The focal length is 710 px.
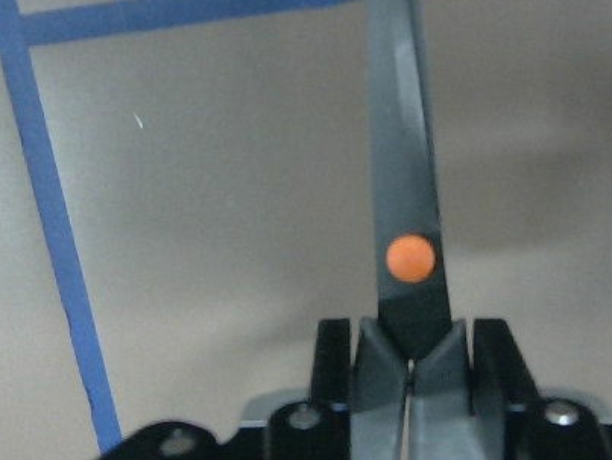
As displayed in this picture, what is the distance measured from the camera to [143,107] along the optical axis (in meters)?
0.22

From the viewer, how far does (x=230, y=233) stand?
0.23 meters

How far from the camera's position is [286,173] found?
22.3 centimetres

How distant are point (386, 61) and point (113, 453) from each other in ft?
0.29

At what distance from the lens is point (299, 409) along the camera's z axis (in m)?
0.12

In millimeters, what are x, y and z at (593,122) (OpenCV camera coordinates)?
(84, -32, 201)

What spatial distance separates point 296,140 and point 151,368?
0.316ft

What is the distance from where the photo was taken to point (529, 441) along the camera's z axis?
105mm

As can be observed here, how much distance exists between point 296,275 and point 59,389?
97mm

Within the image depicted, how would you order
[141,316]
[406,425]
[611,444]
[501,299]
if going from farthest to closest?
1. [141,316]
2. [501,299]
3. [406,425]
4. [611,444]

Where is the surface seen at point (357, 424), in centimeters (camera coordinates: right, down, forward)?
(1.1, 4.0, 14.8)

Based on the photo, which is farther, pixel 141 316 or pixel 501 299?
pixel 141 316

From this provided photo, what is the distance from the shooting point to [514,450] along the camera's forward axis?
4.67 inches

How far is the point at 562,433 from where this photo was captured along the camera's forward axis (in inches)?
4.15

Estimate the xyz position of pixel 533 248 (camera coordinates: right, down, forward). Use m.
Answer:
(0.071, 0.006, 0.216)

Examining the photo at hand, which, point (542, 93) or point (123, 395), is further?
point (123, 395)

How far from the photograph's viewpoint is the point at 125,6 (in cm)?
21.5

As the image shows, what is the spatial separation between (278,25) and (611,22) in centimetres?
9.6

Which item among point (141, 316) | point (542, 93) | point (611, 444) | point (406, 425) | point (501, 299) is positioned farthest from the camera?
point (141, 316)

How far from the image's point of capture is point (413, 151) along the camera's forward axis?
146 mm

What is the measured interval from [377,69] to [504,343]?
0.203 feet

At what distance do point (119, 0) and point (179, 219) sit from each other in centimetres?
7.0
